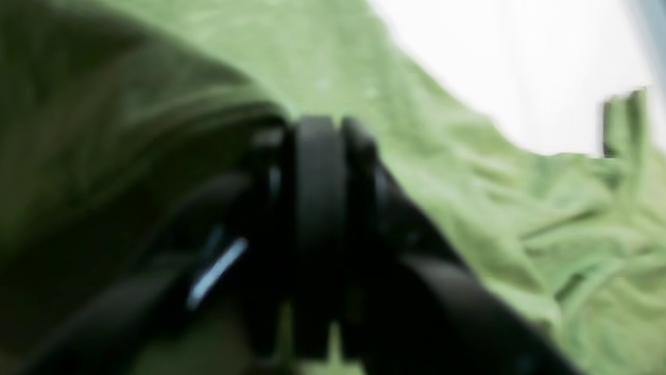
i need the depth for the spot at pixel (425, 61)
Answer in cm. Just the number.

33.5

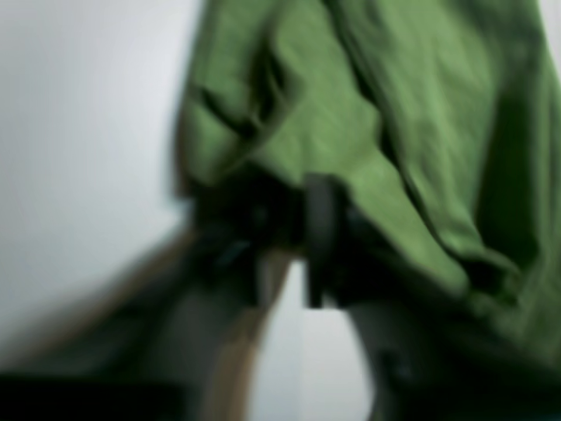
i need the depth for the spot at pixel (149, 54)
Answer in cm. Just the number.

10.5

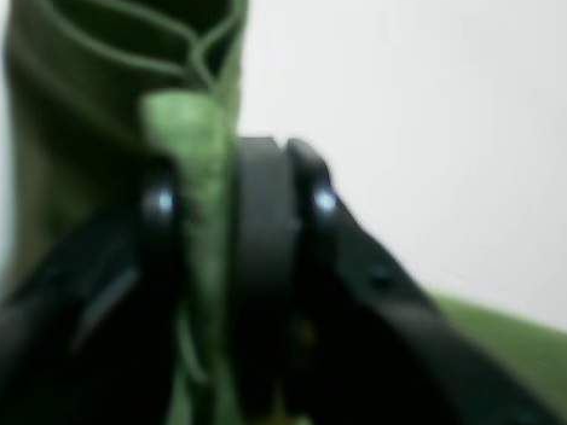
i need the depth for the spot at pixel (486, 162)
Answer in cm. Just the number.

31.8

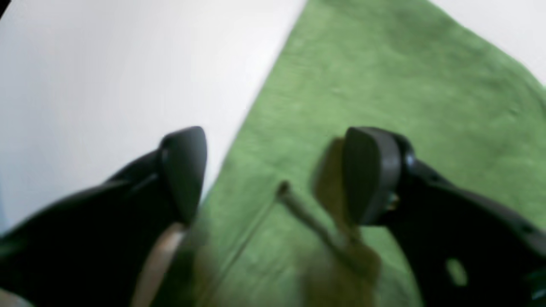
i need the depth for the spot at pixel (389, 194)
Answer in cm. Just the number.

7.5

